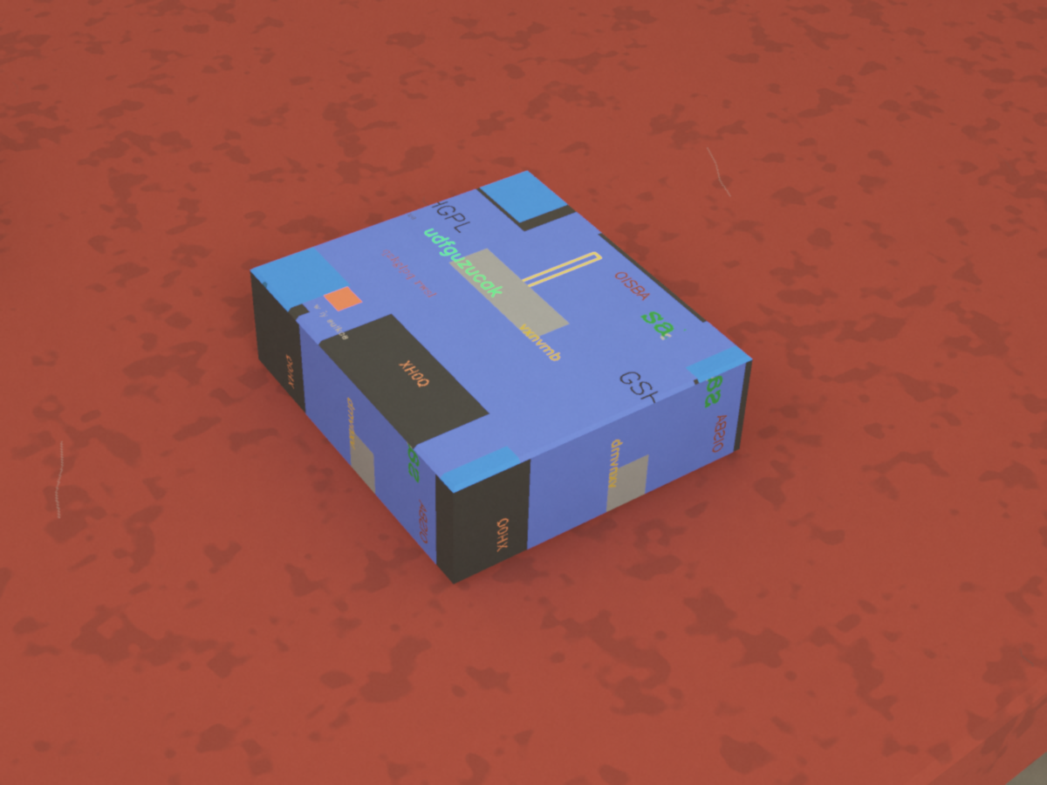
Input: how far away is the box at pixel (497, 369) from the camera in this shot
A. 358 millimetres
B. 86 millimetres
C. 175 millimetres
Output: A. 358 millimetres
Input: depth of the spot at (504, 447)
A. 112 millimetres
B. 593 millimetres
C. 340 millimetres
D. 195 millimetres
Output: C. 340 millimetres
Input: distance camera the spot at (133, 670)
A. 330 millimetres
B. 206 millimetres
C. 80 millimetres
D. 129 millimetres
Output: A. 330 millimetres
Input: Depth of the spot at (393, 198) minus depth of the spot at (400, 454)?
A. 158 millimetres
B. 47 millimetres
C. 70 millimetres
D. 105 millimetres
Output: D. 105 millimetres
